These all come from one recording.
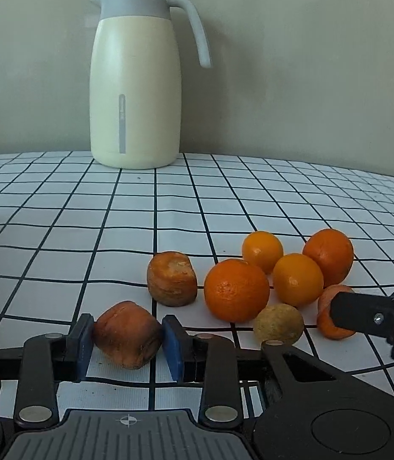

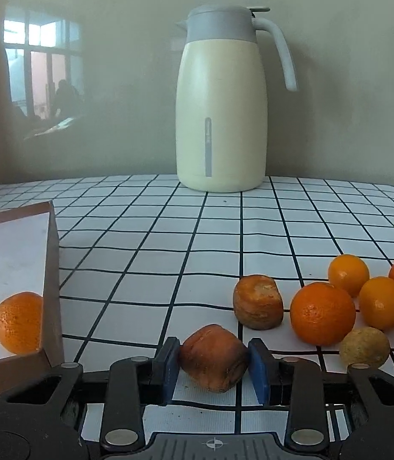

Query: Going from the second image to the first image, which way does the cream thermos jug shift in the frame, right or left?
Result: Left.
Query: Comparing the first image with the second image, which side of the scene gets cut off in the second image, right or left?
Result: Right.
